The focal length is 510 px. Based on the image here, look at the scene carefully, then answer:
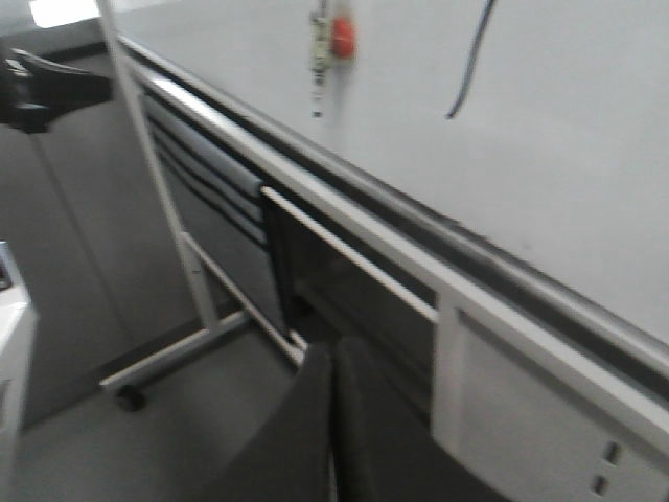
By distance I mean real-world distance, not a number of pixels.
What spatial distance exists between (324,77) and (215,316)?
1045mm

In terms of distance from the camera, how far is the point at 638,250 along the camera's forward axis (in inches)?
10.18

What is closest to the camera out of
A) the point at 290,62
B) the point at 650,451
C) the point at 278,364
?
the point at 650,451

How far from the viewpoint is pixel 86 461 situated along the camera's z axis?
1.19m

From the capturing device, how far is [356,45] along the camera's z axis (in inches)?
14.72

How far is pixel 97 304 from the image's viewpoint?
116.2 cm

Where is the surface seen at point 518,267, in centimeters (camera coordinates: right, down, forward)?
(11.5, 1.7, 32.8)

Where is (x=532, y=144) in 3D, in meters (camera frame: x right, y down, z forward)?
(0.107, -0.053, 0.284)

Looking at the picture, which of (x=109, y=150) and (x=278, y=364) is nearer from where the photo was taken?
(x=109, y=150)

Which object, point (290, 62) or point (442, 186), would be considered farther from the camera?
point (290, 62)

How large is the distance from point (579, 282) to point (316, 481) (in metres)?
0.27

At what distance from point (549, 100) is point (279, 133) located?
0.32m

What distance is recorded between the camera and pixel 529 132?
283 millimetres

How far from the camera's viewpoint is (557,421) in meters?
0.37

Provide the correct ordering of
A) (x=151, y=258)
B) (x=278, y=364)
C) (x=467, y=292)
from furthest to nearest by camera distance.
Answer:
1. (x=278, y=364)
2. (x=151, y=258)
3. (x=467, y=292)

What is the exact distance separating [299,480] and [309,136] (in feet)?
1.46

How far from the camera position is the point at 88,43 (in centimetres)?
86.2

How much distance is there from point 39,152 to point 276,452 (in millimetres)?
1018

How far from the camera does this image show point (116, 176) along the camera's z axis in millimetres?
1015

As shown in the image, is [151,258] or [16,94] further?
[151,258]

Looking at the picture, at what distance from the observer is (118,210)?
3.471 feet

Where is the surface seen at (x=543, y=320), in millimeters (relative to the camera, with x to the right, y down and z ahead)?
(136, 54, 344)

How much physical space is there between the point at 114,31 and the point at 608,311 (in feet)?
2.79
